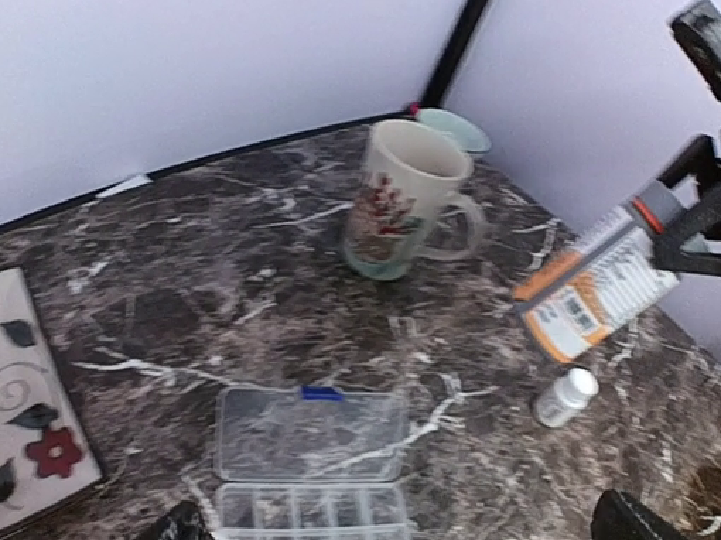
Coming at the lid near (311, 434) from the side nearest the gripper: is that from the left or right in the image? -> Right
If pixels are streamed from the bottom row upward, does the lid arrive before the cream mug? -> Yes
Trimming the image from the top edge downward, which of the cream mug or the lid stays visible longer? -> The lid
